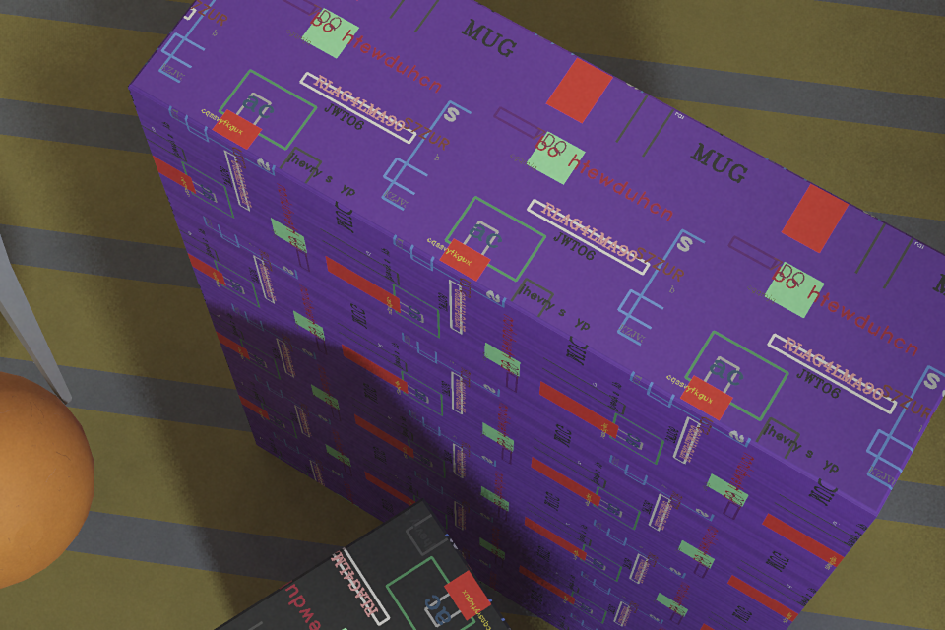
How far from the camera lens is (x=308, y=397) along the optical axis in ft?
1.862

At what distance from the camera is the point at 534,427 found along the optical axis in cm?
46.2

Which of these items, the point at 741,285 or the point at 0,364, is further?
the point at 0,364

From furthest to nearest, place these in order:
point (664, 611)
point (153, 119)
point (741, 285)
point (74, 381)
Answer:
point (74, 381) > point (664, 611) > point (153, 119) > point (741, 285)

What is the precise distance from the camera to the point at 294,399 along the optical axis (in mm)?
580

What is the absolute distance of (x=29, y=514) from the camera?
531 millimetres

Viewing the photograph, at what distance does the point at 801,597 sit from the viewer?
0.456m

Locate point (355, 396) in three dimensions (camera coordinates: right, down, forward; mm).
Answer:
(-34, 24, 534)

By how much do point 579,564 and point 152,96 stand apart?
215 millimetres

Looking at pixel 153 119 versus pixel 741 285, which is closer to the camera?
pixel 741 285

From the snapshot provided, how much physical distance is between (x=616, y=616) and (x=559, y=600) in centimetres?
3.2

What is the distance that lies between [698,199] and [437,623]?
11.7 cm

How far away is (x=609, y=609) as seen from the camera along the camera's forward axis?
58.1cm

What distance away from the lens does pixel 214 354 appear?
2.252 ft

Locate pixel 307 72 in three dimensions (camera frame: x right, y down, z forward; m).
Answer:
(-0.038, -0.056, 0.417)

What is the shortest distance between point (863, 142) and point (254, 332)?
0.294 metres

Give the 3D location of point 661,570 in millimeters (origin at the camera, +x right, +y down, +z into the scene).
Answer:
(53, 71, 508)

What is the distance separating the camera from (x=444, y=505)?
58.7 centimetres

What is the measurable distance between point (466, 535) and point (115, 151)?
22.5 centimetres

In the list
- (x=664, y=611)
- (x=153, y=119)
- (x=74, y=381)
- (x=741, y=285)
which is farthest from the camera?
(x=74, y=381)

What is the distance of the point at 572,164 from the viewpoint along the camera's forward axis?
1.342 ft

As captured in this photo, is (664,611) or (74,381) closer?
(664,611)

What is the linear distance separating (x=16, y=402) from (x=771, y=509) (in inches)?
9.37
